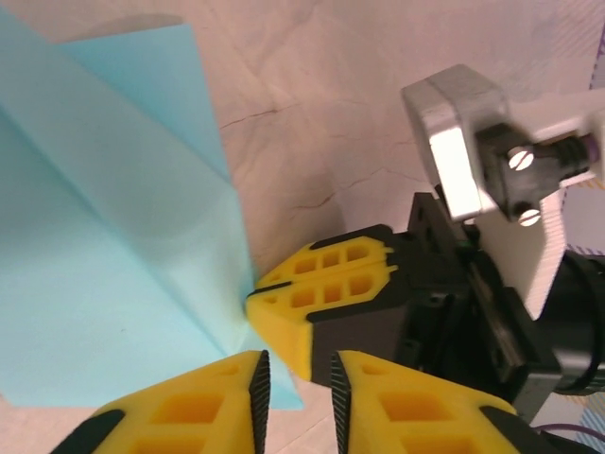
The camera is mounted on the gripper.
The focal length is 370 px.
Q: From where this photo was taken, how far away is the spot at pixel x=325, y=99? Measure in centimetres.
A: 17.0 cm, roughly.
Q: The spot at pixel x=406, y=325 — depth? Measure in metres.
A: It's about 0.135 m away.
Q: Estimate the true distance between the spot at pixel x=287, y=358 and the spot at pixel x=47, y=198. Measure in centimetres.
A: approx 10.3 cm
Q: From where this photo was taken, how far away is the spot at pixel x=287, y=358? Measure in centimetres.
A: Looks like 15.1 cm.
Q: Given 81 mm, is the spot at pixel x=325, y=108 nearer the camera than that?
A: nope
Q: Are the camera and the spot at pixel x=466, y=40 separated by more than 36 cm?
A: nope
